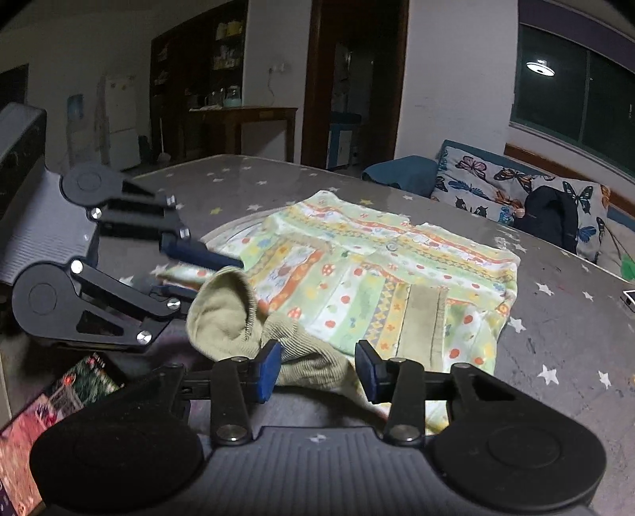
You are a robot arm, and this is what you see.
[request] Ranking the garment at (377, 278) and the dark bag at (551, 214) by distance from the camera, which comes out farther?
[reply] dark bag
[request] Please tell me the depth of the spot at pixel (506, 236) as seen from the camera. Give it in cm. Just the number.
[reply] 43.0
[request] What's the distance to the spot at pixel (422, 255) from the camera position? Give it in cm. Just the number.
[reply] 34.3
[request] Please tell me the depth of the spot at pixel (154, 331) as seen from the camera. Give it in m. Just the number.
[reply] 0.139
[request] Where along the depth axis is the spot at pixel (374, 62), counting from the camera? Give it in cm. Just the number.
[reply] 330.8
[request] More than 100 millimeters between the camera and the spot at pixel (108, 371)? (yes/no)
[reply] Yes
